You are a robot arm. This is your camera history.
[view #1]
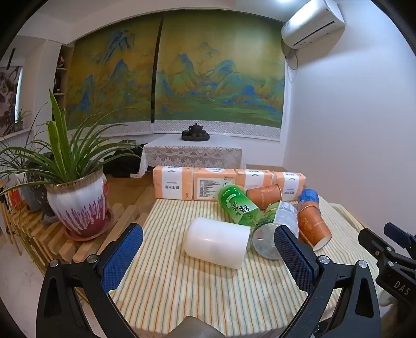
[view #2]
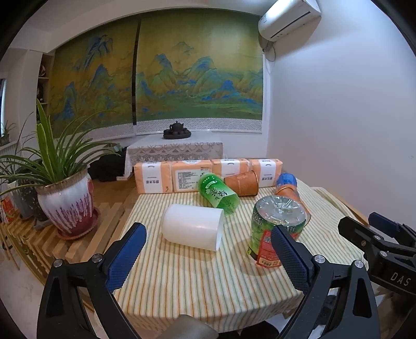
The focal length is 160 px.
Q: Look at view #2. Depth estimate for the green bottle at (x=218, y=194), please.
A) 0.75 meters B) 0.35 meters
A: B) 0.35 meters
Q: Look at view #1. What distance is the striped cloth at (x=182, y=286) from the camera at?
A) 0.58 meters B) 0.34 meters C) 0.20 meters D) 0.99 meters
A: C) 0.20 meters
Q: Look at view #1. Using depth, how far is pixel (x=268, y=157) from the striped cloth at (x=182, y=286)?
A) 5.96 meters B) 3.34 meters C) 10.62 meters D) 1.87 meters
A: D) 1.87 meters
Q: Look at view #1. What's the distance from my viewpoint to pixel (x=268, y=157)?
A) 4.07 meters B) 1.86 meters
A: B) 1.86 meters
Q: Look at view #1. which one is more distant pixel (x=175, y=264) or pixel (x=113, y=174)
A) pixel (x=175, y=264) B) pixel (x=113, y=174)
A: B) pixel (x=113, y=174)
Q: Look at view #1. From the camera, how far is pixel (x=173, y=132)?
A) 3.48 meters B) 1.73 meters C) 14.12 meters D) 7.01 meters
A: B) 1.73 meters
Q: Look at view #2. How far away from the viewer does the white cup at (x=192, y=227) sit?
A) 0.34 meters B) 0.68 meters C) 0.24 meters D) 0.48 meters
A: C) 0.24 meters
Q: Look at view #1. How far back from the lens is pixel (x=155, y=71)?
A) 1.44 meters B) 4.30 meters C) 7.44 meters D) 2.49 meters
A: A) 1.44 meters
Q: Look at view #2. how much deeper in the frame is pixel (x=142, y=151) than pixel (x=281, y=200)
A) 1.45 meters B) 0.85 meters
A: B) 0.85 meters
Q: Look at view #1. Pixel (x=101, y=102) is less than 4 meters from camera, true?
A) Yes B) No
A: A) Yes
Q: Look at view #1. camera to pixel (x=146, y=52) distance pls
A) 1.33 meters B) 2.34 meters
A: A) 1.33 meters
